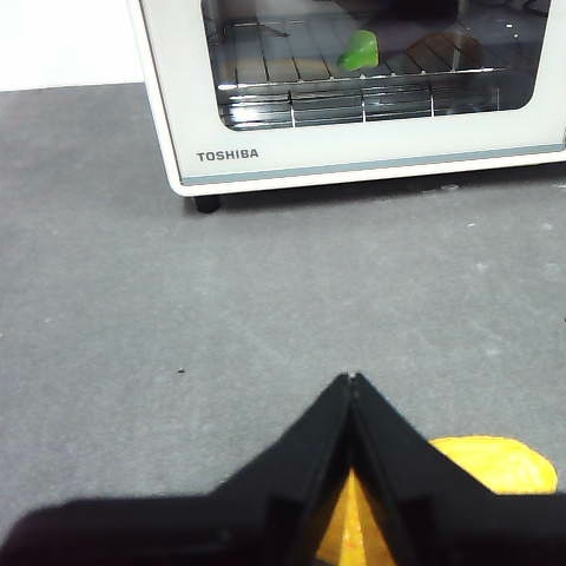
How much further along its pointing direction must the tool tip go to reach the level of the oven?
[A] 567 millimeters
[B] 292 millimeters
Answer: [B]
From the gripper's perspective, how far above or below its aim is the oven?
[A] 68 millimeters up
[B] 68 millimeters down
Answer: [A]
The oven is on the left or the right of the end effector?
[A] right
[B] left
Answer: [A]
